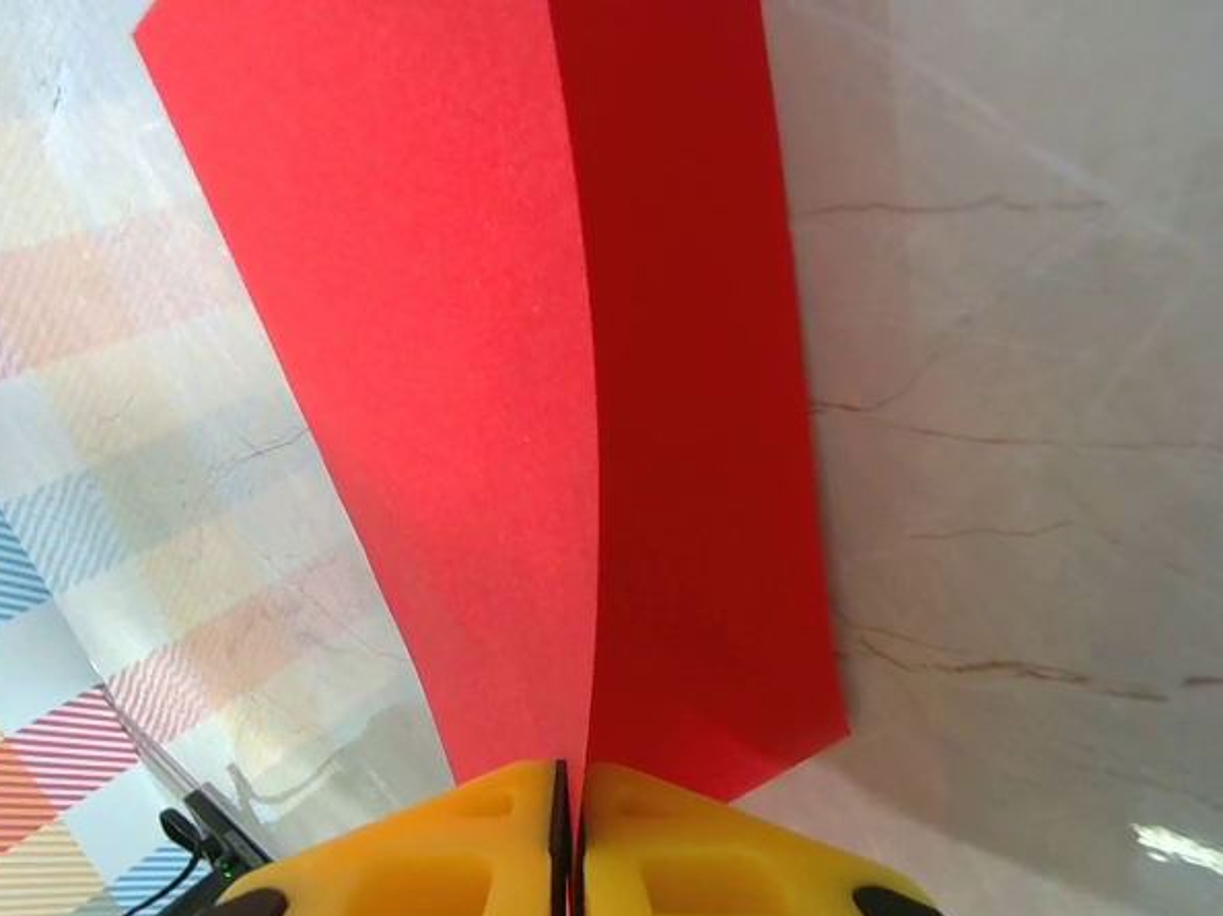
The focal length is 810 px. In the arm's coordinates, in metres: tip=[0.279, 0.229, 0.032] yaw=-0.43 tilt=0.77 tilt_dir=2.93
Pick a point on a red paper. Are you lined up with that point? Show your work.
Red paper: at (503, 215)
Spot straight below the gripper: (685, 689)
Gap right in the image ~ -0.023 m
Gap up in the image ~ 0.059 m
Image right, in the arm's axes = (cos(yaw), sin(yaw)) = (cos(-0.43), sin(-0.43)) = (0.909, -0.417)
Image up, in the arm's axes = (-sin(yaw), cos(yaw)) = (0.417, 0.909)
Move = gap right * image right + gap up * image up = -0.023 * (0.909, -0.417) + 0.059 * (0.417, 0.909) = (0.004, 0.063) m
Goal = tip + move = (0.279, 0.229) + (0.004, 0.063) = (0.283, 0.292) m
Length of the move = sqrt(0.004**2 + 0.063**2) = 0.063 m
Lined up (within 0.02 m)? 0.063 >= 0.02, so no
